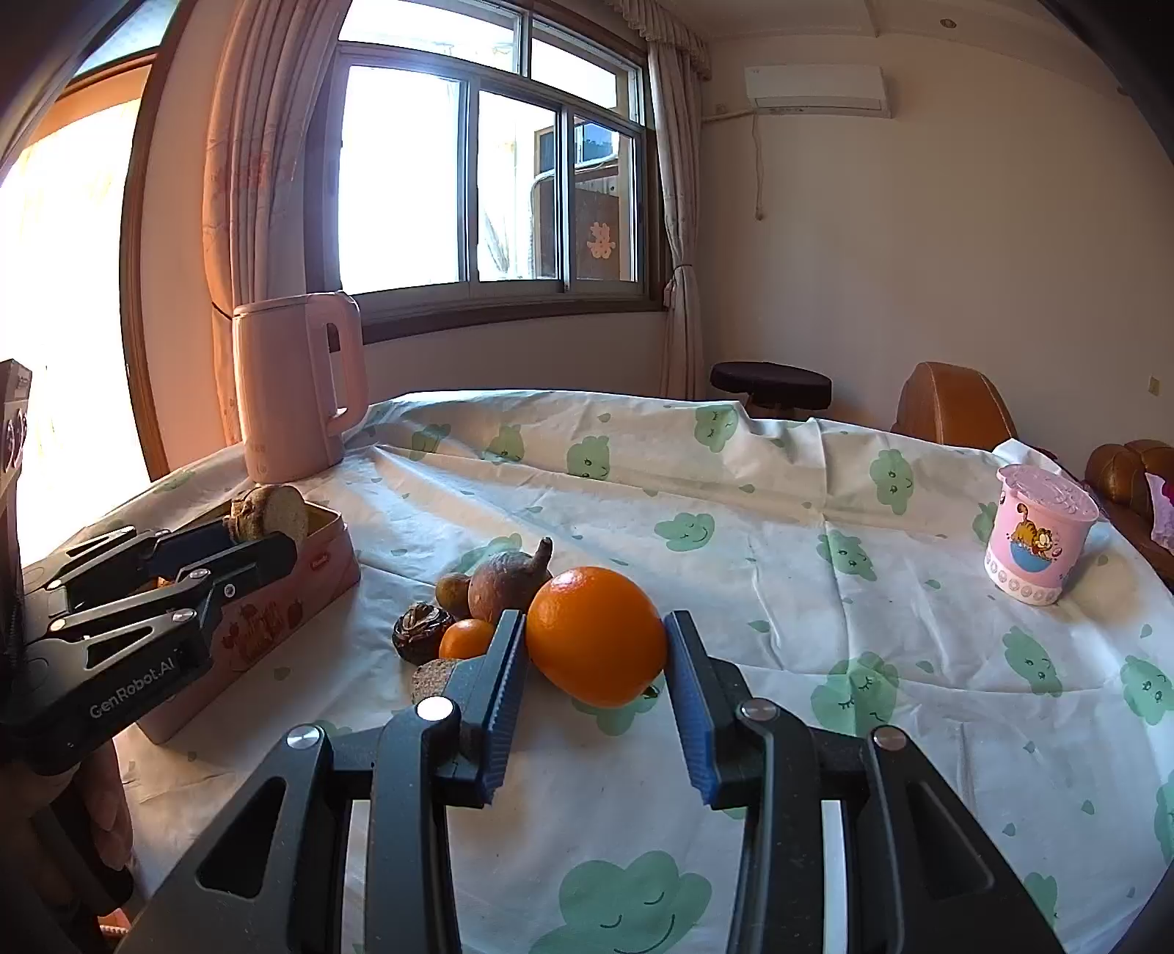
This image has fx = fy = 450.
Taking max over x of the image's centre point and the tin at pixel x=294, y=610, which would be picked, the centre or the object?

the centre

Flicking between left and right images of a stereo camera here, which would appear to jump less: the large orange at pixel x=596, y=635 or the small greenish-brown fruit at pixel x=453, y=593?

the small greenish-brown fruit

